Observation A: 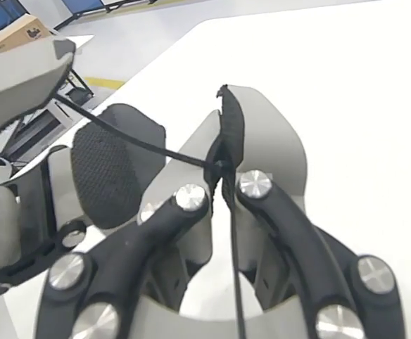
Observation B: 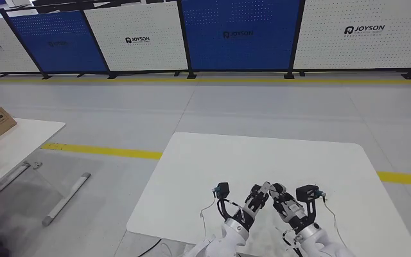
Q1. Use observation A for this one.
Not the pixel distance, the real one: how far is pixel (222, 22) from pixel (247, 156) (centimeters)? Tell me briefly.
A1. About 57.5 cm apart.

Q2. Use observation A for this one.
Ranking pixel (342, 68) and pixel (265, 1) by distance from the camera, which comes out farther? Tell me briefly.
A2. It's pixel (265, 1).

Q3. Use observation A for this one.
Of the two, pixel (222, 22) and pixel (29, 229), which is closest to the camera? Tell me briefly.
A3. It's pixel (29, 229).

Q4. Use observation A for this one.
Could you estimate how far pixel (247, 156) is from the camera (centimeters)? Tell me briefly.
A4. I'd say 9.5 cm.

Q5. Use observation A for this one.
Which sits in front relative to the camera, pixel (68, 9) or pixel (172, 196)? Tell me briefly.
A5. Pixel (172, 196) is closer to the camera.

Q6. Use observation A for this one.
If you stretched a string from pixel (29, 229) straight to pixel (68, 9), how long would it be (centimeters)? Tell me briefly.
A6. Roughly 477.1 cm.

